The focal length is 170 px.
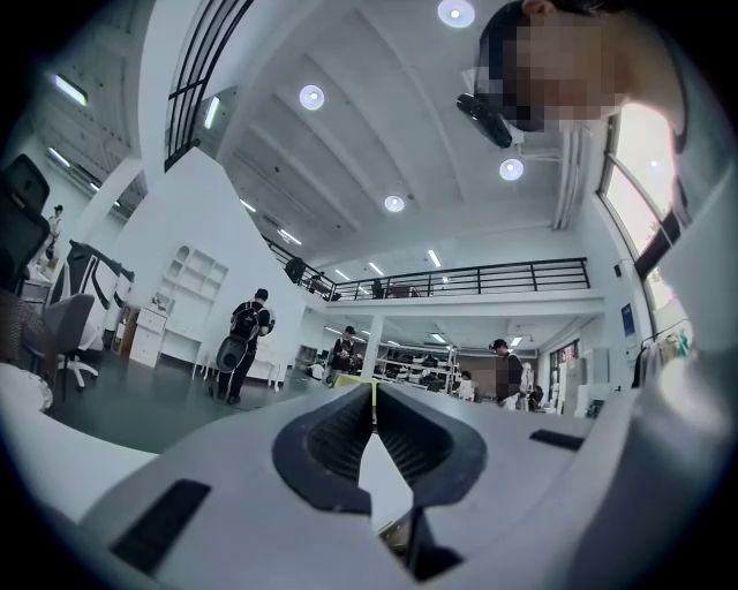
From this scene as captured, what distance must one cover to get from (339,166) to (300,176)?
144.4 cm

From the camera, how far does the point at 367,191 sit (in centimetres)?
520.1

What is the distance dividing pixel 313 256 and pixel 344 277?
214.2 cm

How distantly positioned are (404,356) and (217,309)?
4.178m

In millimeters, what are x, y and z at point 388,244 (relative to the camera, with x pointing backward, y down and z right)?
(-5892, -1739, 649)

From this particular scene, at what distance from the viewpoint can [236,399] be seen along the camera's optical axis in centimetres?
186.4

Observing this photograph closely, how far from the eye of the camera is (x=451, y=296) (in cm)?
372.6

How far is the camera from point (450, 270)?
14.101ft

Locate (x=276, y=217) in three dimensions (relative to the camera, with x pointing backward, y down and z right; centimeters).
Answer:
(-676.9, -343.1, -411.5)

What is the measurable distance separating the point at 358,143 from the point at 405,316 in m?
4.861

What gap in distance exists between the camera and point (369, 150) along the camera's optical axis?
3982 millimetres

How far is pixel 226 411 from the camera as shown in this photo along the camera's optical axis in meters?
1.461

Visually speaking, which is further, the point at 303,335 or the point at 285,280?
the point at 303,335

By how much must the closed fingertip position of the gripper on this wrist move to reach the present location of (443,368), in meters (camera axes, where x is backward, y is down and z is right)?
(-3.313, 1.541, 1.589)

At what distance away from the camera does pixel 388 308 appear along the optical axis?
4670mm

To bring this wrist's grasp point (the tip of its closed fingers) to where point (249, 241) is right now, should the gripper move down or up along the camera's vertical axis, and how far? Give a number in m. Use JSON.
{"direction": "up", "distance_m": 1.110}

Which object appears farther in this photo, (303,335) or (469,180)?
(303,335)

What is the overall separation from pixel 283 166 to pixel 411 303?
5967 millimetres

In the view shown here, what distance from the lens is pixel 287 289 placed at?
364.3 cm

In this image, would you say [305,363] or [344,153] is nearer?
[344,153]

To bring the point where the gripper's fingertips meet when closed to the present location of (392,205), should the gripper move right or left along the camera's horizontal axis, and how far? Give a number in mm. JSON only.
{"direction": "right", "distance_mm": 590}

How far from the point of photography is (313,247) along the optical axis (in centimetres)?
840.6

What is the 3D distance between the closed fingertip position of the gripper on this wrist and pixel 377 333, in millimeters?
4603

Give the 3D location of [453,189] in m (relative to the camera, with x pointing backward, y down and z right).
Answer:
(-4.410, -3.136, 2.509)

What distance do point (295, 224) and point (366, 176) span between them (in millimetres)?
3939
